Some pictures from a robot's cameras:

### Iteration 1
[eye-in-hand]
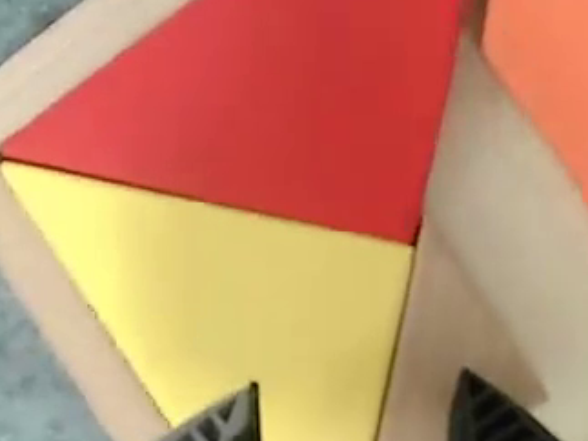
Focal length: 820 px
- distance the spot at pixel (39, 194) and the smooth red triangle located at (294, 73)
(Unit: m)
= 0.048

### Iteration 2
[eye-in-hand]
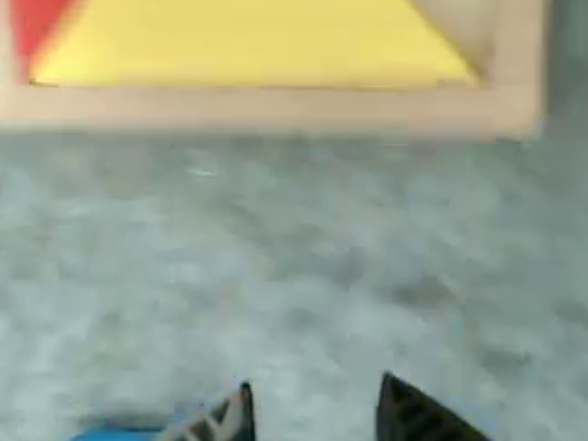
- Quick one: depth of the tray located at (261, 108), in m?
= 0.180
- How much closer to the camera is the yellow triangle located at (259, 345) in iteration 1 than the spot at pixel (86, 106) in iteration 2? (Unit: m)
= 0.052
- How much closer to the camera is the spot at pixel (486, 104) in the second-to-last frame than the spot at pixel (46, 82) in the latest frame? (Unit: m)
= 0.056
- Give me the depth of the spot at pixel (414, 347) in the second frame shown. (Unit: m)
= 0.193
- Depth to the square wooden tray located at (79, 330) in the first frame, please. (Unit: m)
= 0.146
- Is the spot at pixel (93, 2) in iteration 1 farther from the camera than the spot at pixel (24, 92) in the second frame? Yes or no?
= no
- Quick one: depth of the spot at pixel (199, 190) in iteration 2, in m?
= 0.198
